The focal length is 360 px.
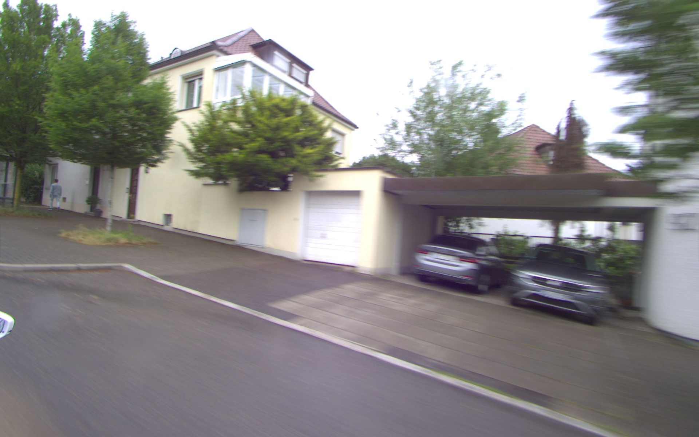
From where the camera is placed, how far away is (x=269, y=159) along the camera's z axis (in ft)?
33.4

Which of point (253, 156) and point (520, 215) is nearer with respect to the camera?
point (253, 156)

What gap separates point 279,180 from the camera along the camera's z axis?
37.0ft

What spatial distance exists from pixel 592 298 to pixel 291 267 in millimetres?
7023

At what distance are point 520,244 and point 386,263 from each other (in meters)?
8.41

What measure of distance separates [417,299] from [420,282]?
251cm

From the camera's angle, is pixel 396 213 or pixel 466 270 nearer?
pixel 466 270

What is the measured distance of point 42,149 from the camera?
16.7 m

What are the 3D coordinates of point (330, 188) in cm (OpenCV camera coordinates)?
(-60, -115, 1067)

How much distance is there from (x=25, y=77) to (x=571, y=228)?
27040mm

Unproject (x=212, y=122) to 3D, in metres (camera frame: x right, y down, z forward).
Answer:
(-3.94, -2.90, 10.19)

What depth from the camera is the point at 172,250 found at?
415 inches

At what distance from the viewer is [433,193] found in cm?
989

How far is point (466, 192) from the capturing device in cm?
928

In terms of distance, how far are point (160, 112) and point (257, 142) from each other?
330cm

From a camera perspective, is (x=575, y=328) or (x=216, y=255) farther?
(x=216, y=255)

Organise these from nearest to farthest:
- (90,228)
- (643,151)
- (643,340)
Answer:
(643,151) < (643,340) < (90,228)

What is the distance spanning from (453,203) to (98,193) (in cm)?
1780

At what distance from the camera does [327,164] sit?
12.7 m

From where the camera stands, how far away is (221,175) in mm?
11630

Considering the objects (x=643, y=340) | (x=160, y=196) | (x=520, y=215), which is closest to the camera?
(x=643, y=340)

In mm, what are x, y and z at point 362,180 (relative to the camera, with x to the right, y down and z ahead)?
(328, -1307, 10103)

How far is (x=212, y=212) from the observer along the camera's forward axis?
44.1 feet
